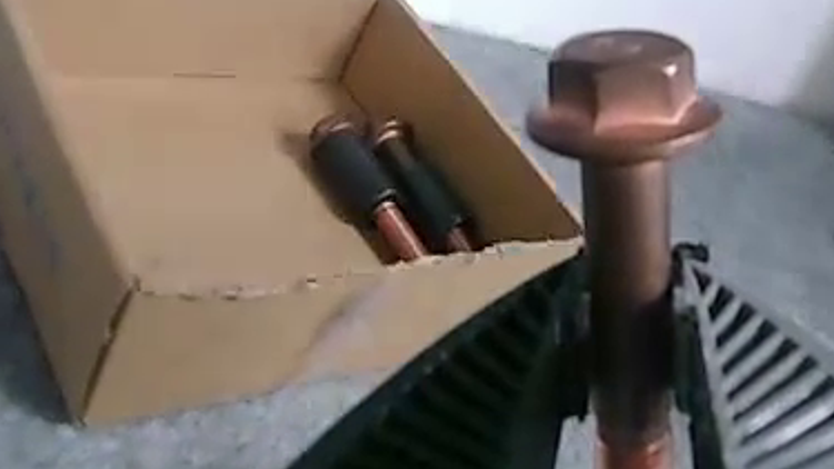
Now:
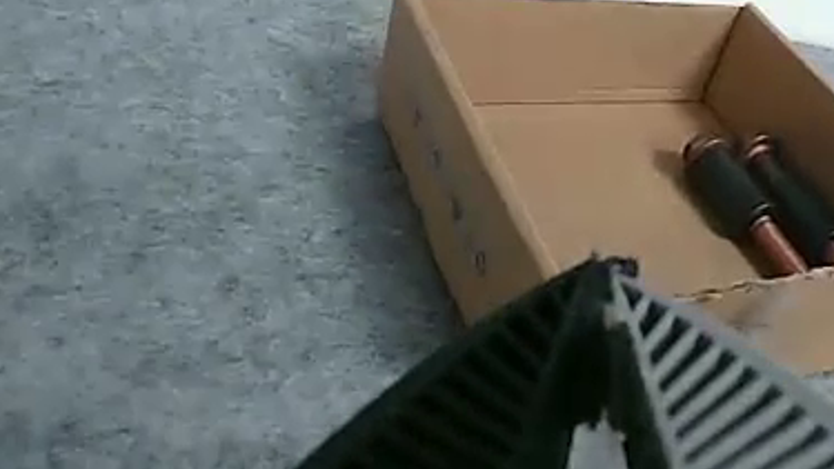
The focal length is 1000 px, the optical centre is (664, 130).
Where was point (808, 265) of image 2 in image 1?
[427, 252]
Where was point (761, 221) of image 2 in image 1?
[384, 207]
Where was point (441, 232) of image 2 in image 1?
[9, 214]
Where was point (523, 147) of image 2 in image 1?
[125, 123]
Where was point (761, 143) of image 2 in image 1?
[392, 128]
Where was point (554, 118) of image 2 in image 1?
[166, 92]
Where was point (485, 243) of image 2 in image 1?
[56, 229]
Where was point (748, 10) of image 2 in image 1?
out of view
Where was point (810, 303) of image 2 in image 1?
[415, 291]
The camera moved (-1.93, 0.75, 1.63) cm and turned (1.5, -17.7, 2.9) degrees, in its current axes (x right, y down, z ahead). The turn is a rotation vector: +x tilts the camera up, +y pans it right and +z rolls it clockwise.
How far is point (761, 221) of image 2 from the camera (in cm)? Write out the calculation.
In image 1: (384, 207)
Lens distortion: small
With the camera's turn undone = (384, 207) rotated by (-1.5, 17.7, -2.9) degrees = (704, 236)
Parallax in x = 704 - 761 = -57 px
Pixels from centre = 704 - 664 = 40 px
Depth = (focal length * move right - pixels from centre * move ahead) / parallax = (1000 * (-1.93) - 40 * 1.63) / (-57) = (-1930 - 65.2) / (-57) = -1995.2 / (-57) = 35.0 cm
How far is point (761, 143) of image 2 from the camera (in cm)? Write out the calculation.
In image 1: (392, 128)
Lens distortion: small
With the camera's turn undone = (392, 128) rotated by (-1.5, 17.7, -2.9) degrees = (708, 160)
Parallax in x = 708 - 761 = -53 px
Pixels from centre = 708 - 664 = 44 px
Depth = (focal length * move right - pixels from centre * move ahead) / parallax = (1000 * (-1.93) - 44 * 1.63) / (-53) = (-1930 - 71.72) / (-53) = -2001.72 / (-53) = 37.8 cm
